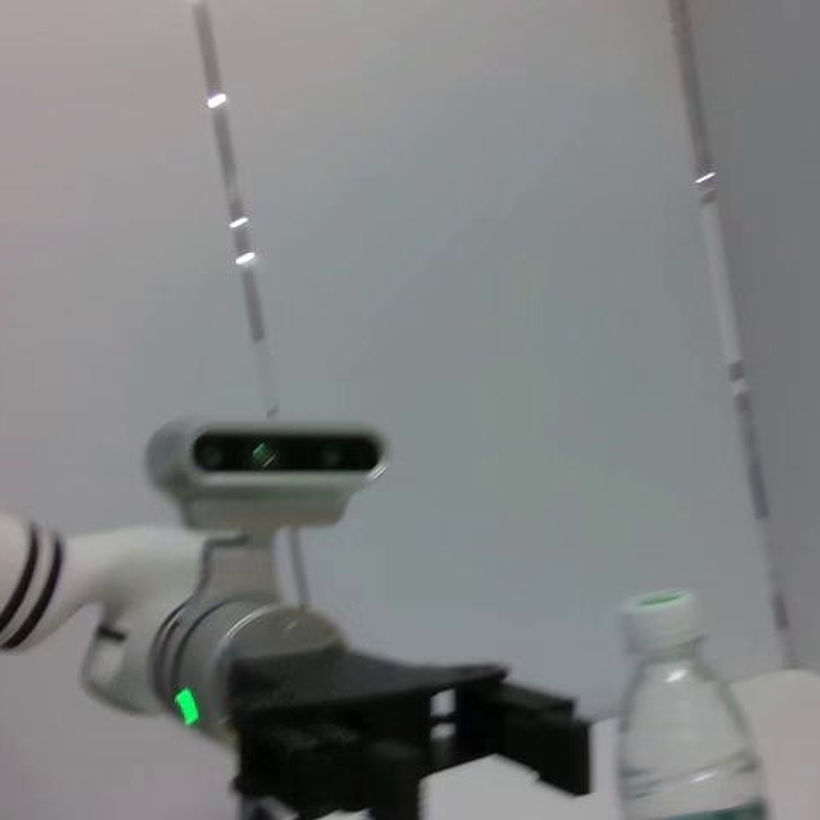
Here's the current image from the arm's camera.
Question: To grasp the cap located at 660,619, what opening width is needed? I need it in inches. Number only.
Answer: 1.1

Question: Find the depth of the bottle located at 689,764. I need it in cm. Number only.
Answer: 41.3

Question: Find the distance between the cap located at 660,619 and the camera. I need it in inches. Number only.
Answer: 16.4

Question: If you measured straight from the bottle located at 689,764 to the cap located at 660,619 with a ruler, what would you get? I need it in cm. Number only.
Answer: 5.7

